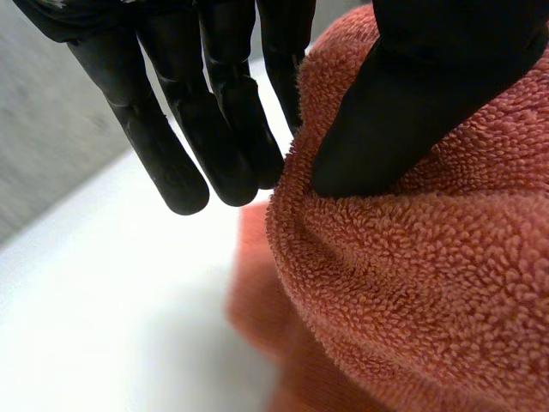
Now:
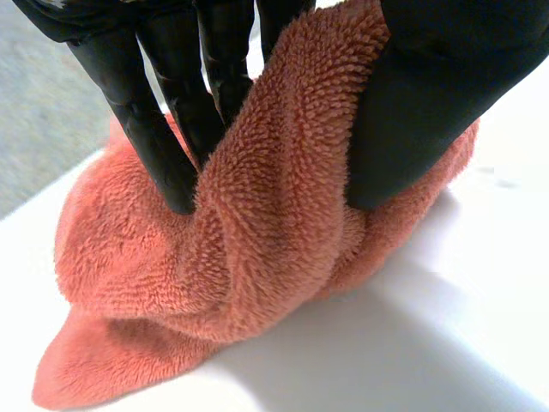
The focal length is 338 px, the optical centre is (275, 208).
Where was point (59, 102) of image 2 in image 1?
out of view
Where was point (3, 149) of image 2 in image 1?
out of view
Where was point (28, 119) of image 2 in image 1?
out of view
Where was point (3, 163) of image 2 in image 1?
out of view
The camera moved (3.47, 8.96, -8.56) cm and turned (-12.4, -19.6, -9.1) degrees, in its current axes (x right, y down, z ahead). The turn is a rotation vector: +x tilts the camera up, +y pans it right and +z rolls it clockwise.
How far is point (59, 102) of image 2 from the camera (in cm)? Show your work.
Match in image 1: out of view, so can't triangulate
Estimated depth ≈ 61.1 cm
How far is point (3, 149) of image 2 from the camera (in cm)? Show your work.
Match in image 1: out of view, so can't triangulate
Estimated depth ≈ 58.9 cm
